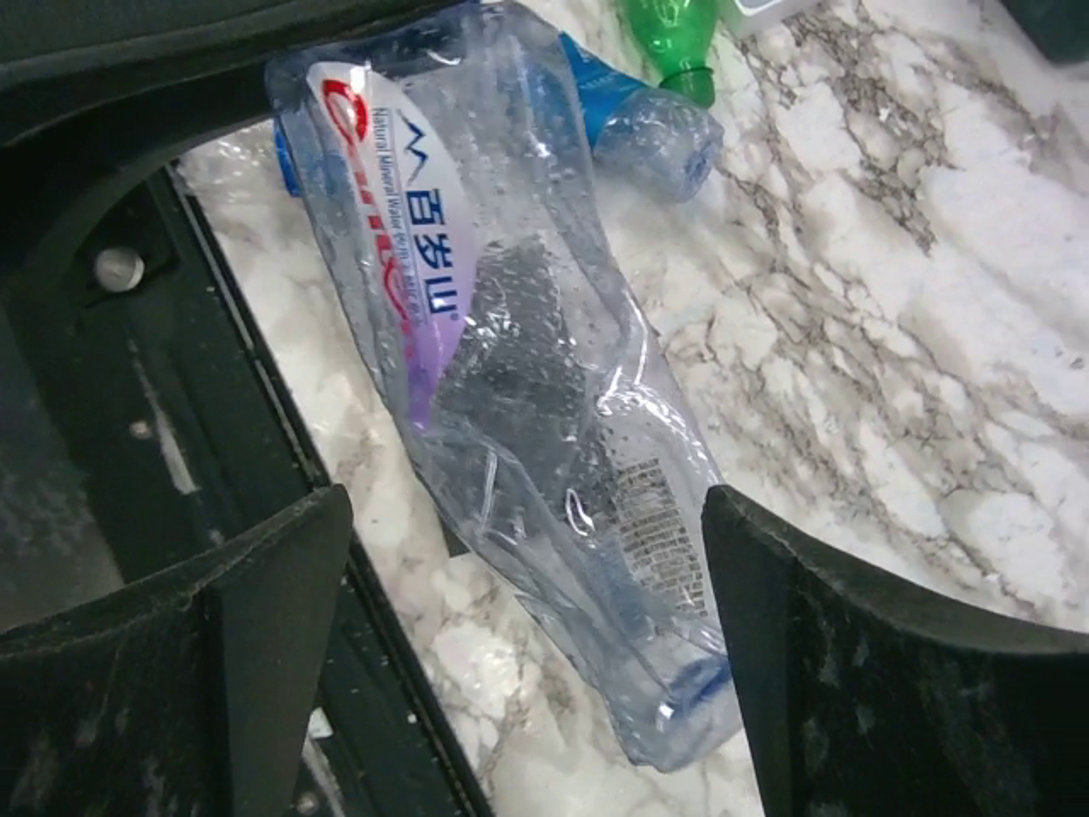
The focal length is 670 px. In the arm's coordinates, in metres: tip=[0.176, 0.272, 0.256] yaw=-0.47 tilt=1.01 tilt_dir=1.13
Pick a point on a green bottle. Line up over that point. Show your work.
Green bottle: at (671, 29)
Going straight down, the gripper lands at: (561, 503)
Offset right in the image ≈ 0.069 m
Offset up in the image ≈ 0.263 m
Image right, in the arm's axes = (cos(yaw), sin(yaw)) = (cos(-0.47), sin(-0.47)) = (0.892, -0.453)
Image up, in the arm's axes = (-sin(yaw), cos(yaw)) = (0.453, 0.892)
Move = offset right × image right + offset up × image up = 0.069 × (0.892, -0.453) + 0.263 × (0.453, 0.892) = (0.181, 0.203) m
Goal = tip + move = (0.176, 0.272) + (0.181, 0.203) = (0.357, 0.475) m
Length of the move = √(0.181² + 0.203²) = 0.272 m
Lined up before the move (within 0.02 m)? 0.272 ≥ 0.02, so no
